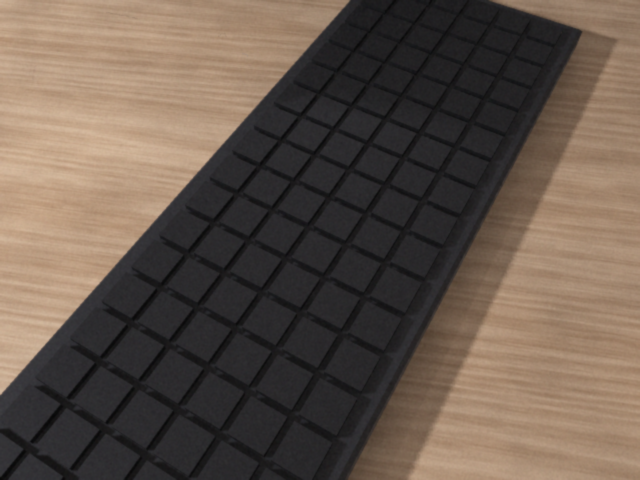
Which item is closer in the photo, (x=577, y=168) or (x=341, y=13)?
(x=577, y=168)

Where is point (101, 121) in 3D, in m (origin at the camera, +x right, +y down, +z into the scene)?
(-0.118, -0.064, 0.336)

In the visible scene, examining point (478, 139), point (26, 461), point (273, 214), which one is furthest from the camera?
point (478, 139)

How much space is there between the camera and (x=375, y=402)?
23.4 centimetres

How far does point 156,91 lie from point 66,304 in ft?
0.446

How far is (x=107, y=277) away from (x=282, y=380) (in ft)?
0.296

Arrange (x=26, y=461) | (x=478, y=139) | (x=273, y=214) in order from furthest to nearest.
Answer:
1. (x=478, y=139)
2. (x=273, y=214)
3. (x=26, y=461)

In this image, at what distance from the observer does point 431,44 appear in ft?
1.125

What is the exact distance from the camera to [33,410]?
0.230m

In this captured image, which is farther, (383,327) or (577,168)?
(577,168)

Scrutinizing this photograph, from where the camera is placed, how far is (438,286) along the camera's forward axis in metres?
0.261

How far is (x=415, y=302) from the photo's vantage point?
25.7 cm

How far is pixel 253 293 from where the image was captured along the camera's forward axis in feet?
0.843

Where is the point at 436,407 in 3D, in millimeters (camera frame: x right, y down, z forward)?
(46, 67, 247)

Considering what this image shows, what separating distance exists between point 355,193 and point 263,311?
0.237ft

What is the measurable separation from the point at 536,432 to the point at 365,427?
6.9 cm

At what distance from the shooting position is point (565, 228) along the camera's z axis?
0.294m

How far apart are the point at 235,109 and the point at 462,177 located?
0.131 meters

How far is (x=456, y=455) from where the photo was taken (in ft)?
0.775

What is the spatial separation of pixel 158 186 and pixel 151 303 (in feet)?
0.248

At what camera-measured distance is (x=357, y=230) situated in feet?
0.911

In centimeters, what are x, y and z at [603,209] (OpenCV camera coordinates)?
(13.7, -1.5, 30.0)

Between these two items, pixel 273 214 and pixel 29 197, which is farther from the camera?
pixel 29 197
